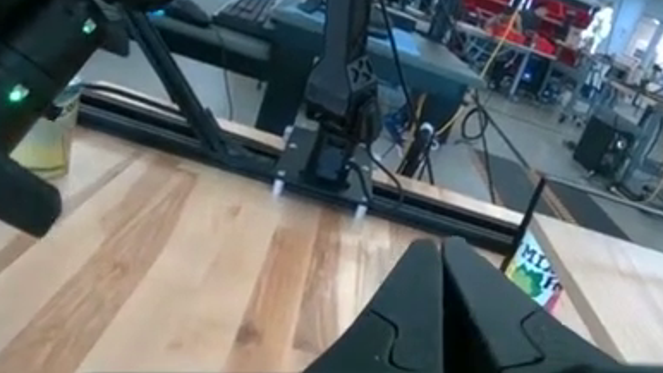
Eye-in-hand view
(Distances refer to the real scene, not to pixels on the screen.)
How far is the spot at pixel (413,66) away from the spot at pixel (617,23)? They're about 4074 mm apart.
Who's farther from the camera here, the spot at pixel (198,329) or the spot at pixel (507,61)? The spot at pixel (507,61).
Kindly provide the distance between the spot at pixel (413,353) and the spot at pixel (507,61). Straight line: 4981 mm.
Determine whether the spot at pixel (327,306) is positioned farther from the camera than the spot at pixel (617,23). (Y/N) N.
